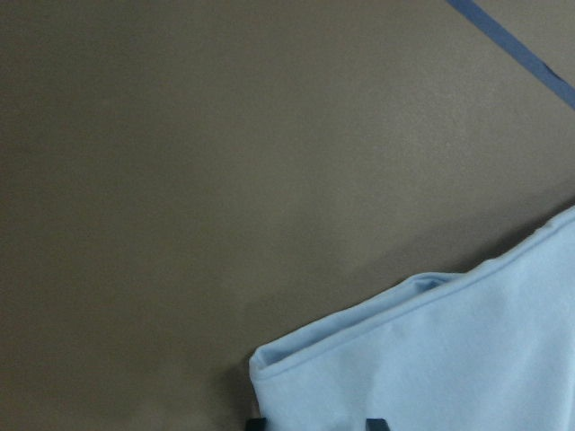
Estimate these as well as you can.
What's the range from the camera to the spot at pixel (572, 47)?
roughly 219 millimeters
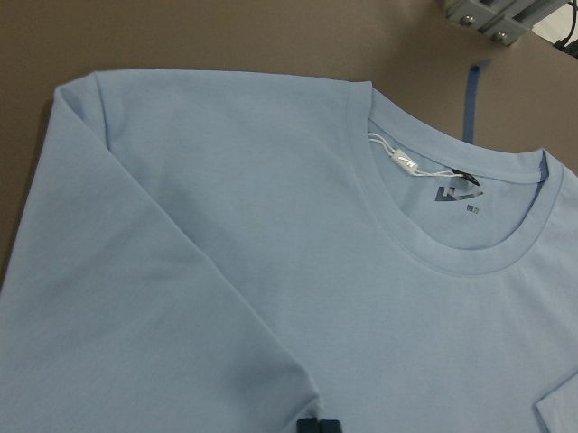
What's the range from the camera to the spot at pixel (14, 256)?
roughly 185 millimeters
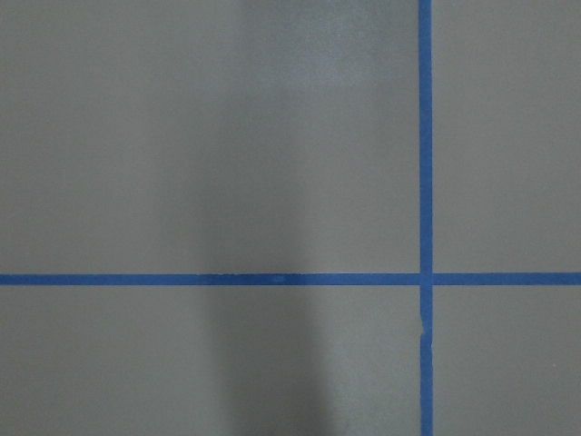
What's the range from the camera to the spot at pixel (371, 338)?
roughly 348 millimeters
